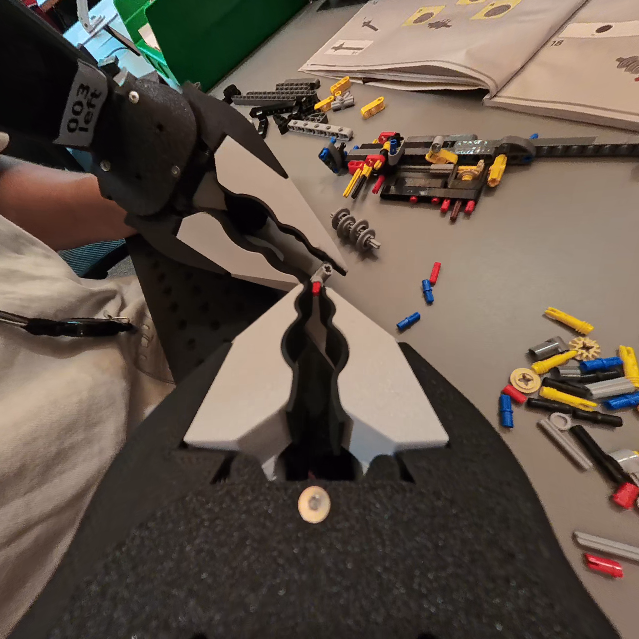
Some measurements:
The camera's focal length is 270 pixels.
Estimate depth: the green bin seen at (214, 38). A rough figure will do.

0.39 m.

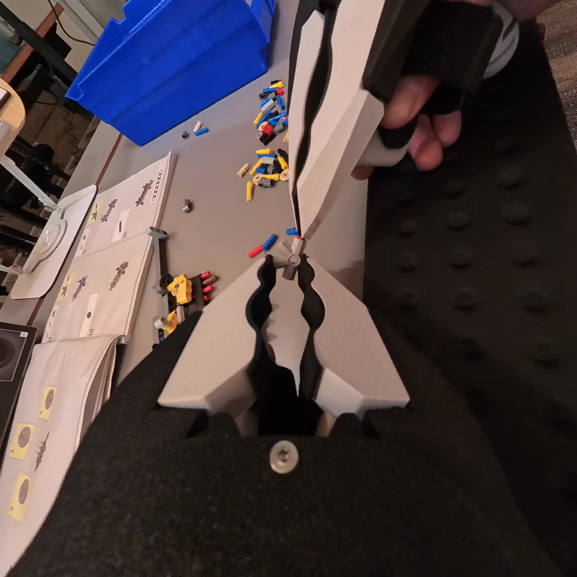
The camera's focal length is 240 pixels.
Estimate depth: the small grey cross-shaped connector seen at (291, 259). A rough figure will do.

0.14 m.

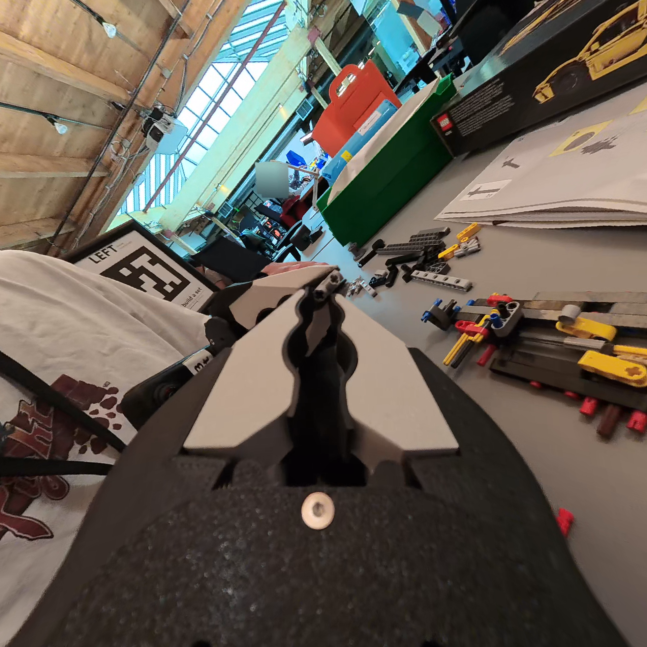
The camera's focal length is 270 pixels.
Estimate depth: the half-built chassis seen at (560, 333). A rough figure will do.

0.16 m.

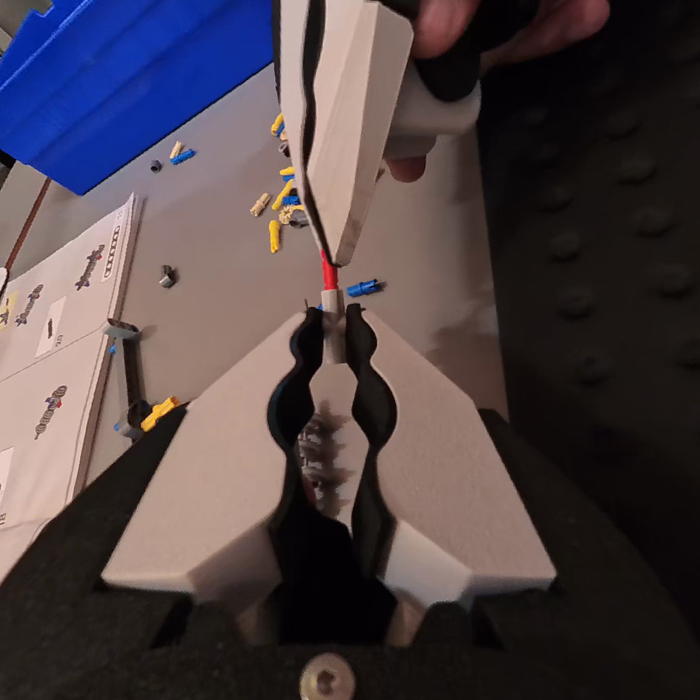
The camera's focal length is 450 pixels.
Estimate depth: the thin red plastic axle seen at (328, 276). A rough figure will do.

0.15 m.

